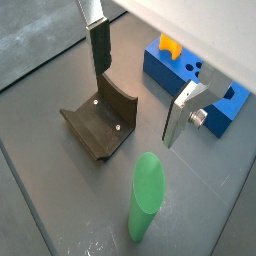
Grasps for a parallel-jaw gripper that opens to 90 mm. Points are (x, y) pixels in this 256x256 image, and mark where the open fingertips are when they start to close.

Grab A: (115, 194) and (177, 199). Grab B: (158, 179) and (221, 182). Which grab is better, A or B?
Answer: A

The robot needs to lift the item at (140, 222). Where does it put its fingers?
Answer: [[122, 194], [170, 196]]

